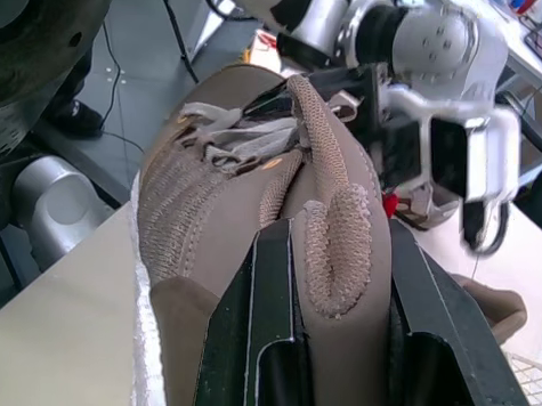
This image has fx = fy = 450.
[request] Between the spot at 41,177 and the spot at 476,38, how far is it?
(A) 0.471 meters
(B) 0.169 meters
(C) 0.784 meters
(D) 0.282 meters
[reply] A
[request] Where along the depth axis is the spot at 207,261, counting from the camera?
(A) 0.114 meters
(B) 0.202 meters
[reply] A
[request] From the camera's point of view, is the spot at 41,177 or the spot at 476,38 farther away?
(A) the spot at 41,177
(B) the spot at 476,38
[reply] A
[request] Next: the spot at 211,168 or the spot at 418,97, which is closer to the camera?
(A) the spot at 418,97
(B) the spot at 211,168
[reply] B
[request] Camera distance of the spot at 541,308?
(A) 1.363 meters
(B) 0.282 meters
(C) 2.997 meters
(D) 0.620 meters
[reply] D
